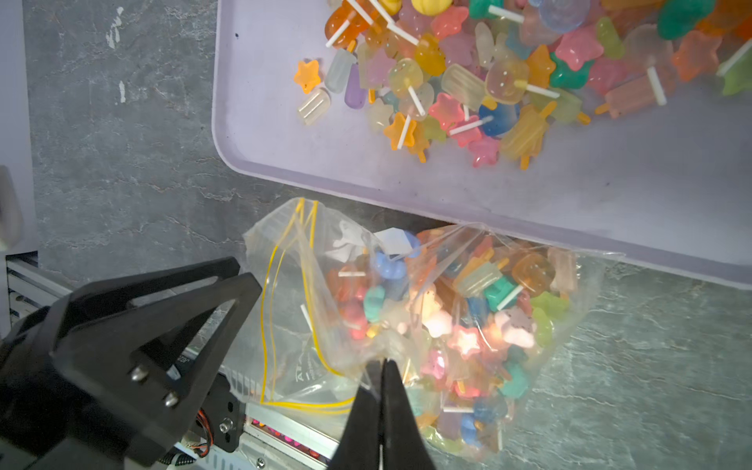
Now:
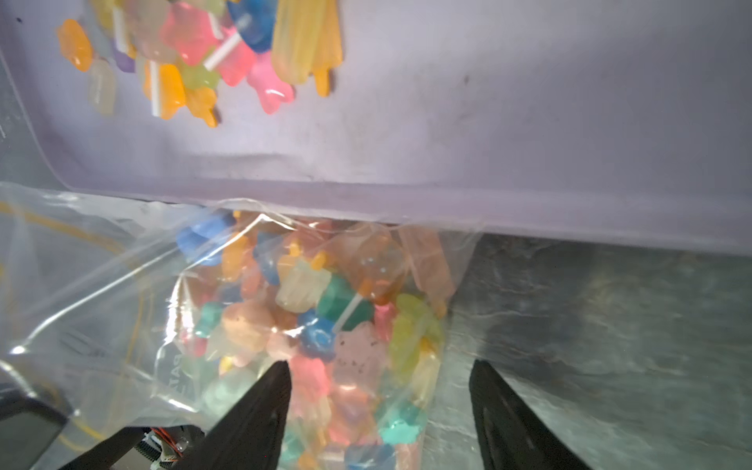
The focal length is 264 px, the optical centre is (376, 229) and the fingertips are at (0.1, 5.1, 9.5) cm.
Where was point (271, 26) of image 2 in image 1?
[506, 128]
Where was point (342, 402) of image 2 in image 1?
[484, 360]
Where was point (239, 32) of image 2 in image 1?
[482, 122]
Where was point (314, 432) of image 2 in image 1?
[453, 385]
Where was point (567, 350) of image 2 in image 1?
[629, 334]
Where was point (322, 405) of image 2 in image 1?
[465, 364]
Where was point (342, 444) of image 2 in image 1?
[471, 395]
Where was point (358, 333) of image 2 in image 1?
[517, 310]
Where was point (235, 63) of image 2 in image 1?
[466, 135]
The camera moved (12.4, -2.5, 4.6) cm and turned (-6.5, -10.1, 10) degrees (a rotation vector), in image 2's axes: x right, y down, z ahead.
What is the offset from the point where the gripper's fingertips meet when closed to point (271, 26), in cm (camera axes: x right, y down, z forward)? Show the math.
In image 1: (506, 128)
Lens distortion: small
Without the rotation = (506, 128) rotated by (6.5, 10.1, -10) degrees = (553, 48)
Parallax in x = 553 - 271 = 282 px
Pixels from centre = 553 - 376 = 177 px
Depth = (focal length × move right - pixels from centre × move ahead) / parallax = (264 × 12.4 - 177 × 4.6) / 282 = (3273.6 - 814.2) / 282 = 2459.4 / 282 = 8.7 cm
Right of the camera ≈ -3.5 cm
Down from the camera ≈ -6.3 cm
From the fingertips = (right, down, depth) - fingertips = (-3.5, -6.3, 8.7) - (0.1, 5.1, 9.5) = (-3.6, -11.4, -0.8) cm
Between the fingers? no
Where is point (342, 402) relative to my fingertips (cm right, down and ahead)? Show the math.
In image 1: (484, 360)
Lens distortion: small
Without the rotation = (484, 360) rotated by (6.5, 10.1, -10) degrees = (557, 310)
Parallax in x = 557 - 342 = 215 px
Pixels from centre = 557 - 376 = 181 px
Depth = (focal length × move right - pixels from centre × move ahead) / parallax = (264 × 12.4 - 181 × 4.6) / 215 = (3273.6 - 832.6) / 215 = 2441 / 215 = 11.4 cm
Right of the camera ≈ -1.5 cm
Down from the camera ≈ 7.0 cm
From the fingertips = (right, down, depth) - fingertips = (-1.5, 7.0, 11.4) - (0.1, 5.1, 9.5) = (-1.6, 1.9, 1.9) cm
Between the fingers? no
